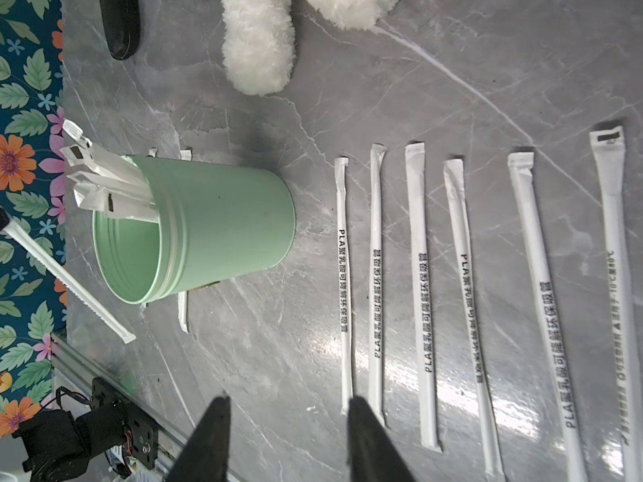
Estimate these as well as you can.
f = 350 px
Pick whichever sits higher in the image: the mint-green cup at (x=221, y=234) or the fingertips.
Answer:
The mint-green cup at (x=221, y=234).
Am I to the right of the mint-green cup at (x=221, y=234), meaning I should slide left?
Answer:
Yes.
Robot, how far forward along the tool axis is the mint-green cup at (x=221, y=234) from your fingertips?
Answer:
About 18.3 cm.
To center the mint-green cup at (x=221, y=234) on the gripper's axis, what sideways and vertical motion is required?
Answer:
Left: 4.6 cm, down: 4.8 cm.
